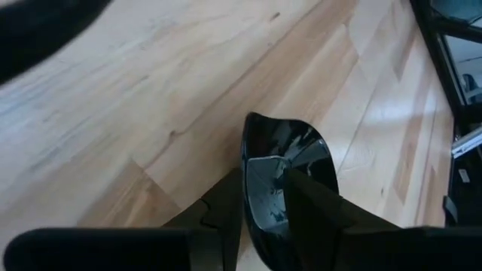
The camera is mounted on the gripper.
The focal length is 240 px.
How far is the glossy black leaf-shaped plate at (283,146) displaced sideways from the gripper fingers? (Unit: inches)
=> right by 0.6 inches
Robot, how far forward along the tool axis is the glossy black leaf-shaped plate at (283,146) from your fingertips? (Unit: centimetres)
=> about 4.3 centimetres
